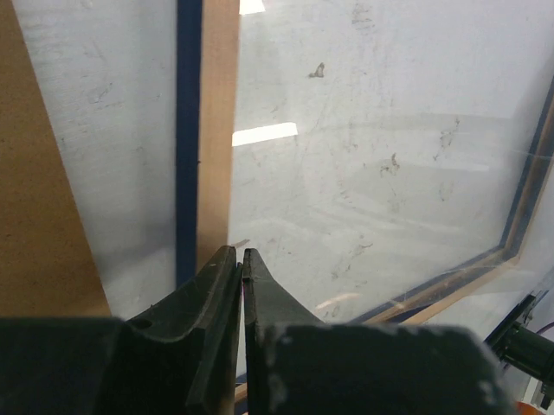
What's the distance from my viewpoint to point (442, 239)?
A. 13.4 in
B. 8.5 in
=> A
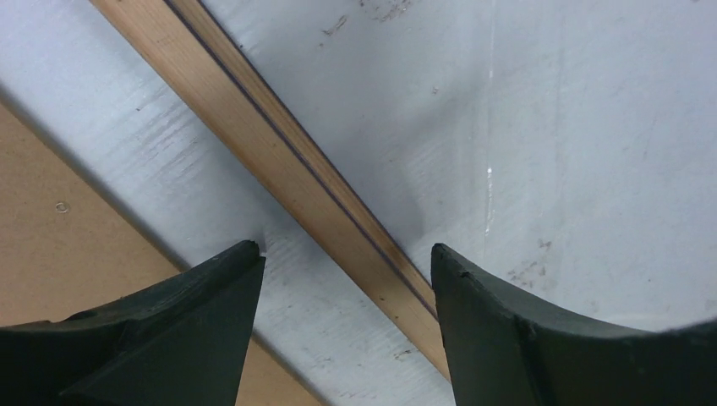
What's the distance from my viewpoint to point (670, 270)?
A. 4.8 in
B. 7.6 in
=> B
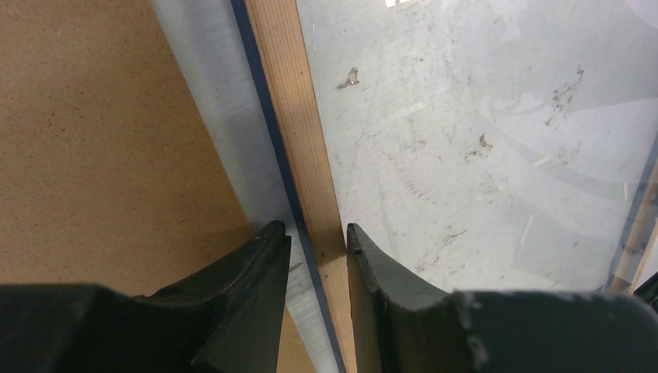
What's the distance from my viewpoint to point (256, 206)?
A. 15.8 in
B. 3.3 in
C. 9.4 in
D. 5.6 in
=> D
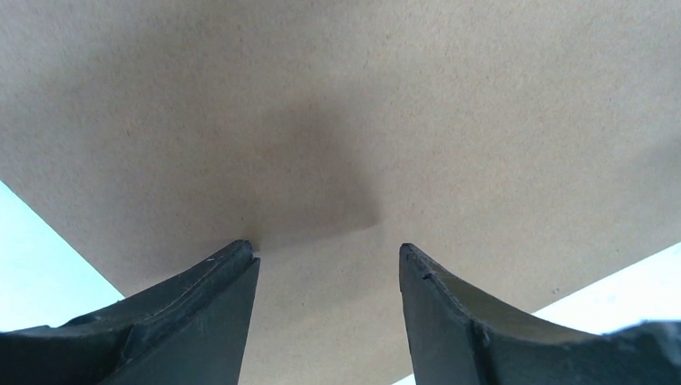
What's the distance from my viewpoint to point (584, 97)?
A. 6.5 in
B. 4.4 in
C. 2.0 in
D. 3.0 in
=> A
